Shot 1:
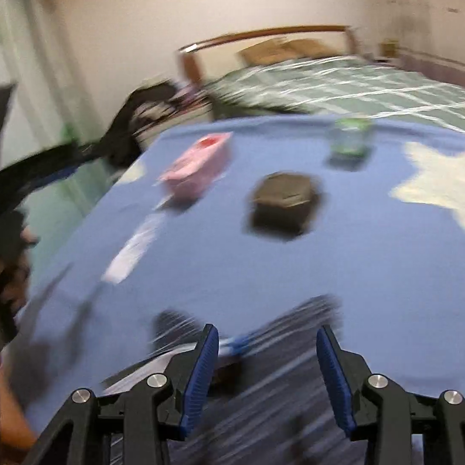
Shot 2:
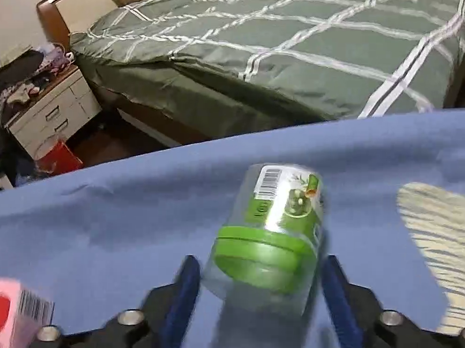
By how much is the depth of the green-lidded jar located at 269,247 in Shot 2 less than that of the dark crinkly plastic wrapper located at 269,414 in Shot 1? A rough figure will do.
3 centimeters
